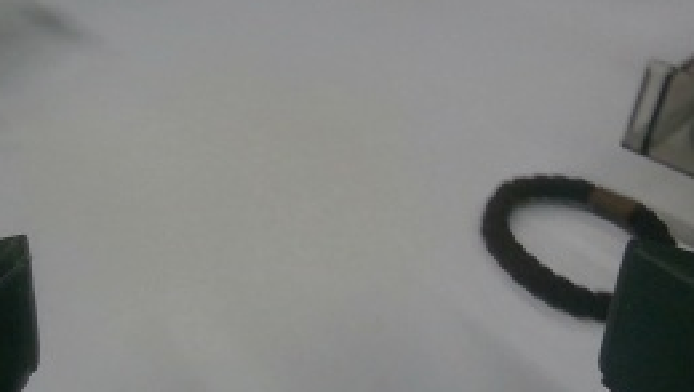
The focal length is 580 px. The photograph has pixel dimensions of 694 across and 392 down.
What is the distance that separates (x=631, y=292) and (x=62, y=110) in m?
0.283

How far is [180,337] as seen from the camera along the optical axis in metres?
0.178

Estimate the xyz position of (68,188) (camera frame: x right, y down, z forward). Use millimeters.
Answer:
(-122, -4, 239)

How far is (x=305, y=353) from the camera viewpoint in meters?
0.174

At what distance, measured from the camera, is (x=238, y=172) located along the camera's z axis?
0.809ft

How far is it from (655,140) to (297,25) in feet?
0.759

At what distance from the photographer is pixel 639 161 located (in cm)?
24.9

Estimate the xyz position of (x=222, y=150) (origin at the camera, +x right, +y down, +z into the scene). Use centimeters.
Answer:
(-5.7, -2.1, 26.0)

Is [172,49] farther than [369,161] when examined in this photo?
Yes

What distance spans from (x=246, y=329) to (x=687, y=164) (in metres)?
0.140

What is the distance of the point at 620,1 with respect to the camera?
14.61 inches

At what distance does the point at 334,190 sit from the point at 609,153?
112mm

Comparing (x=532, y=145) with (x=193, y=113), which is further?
(x=193, y=113)

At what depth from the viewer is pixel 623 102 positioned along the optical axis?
0.930 ft

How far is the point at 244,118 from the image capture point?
28.0cm

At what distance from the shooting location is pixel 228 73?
12.51 inches

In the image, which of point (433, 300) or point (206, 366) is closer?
point (206, 366)

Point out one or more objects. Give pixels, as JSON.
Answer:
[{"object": "ring", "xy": [559, 238]}]
